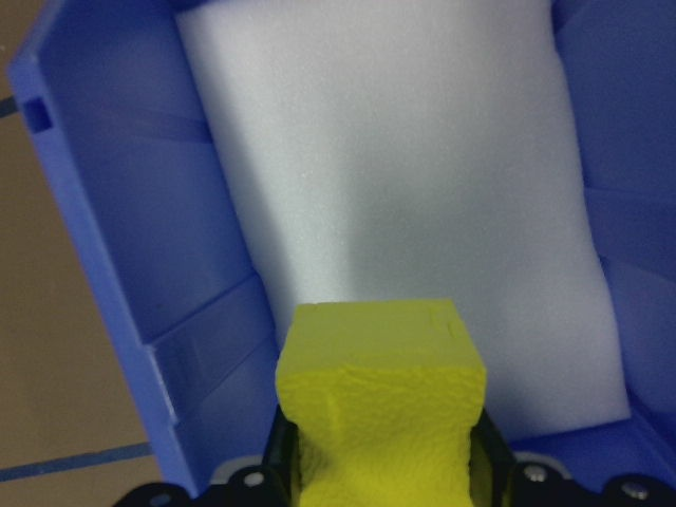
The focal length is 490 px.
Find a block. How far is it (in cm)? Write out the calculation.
Position in the image: (379, 406)
Endpoints: (280, 403), (483, 403)
Span in pixels = 483 - 280 = 203 px
Physical span ~ 6.0 cm
Distance from the camera = focal length * physical span / span in pixels = 490 * 6.0 / 203 = 14.5 cm
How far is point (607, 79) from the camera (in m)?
0.189
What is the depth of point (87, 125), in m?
0.160
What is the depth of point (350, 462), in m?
0.150
